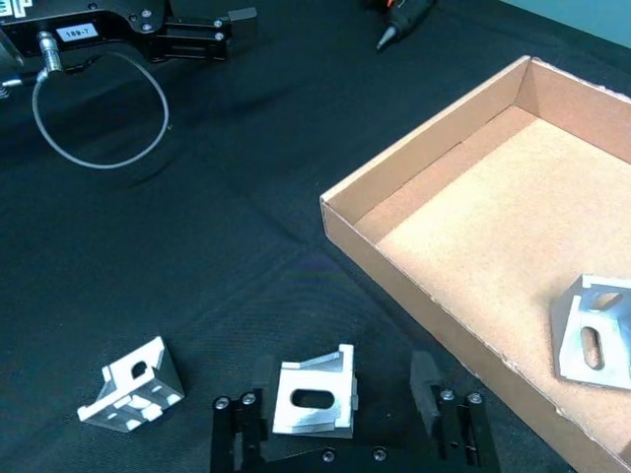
- So how far away from us is the spot at pixel (366, 20) in this picture? Reply in plain English.
- Along the camera's viewing axis, the spot at pixel (366, 20) is 41.0 cm out.
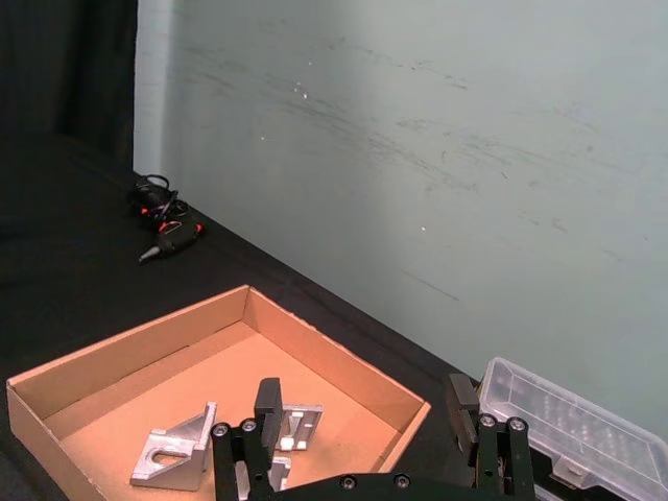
- So how far away from us is the spot at pixel (460, 206) in this picture? Reply in plain English.
- Along the camera's viewing axis, the spot at pixel (460, 206) is 66.8 cm out.
